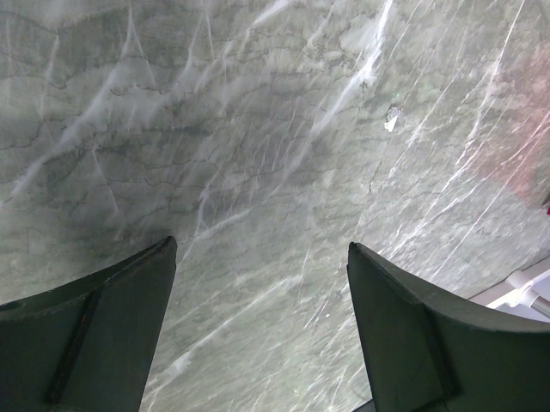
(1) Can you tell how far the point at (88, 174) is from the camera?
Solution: Roughly 11.7 cm.
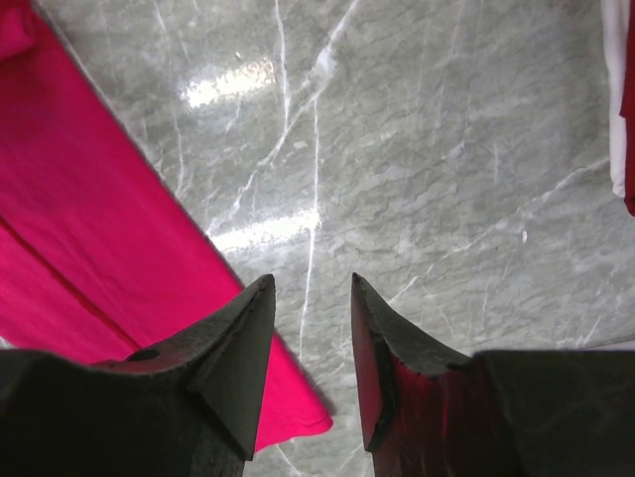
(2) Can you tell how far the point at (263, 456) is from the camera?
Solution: Roughly 40.8 cm.
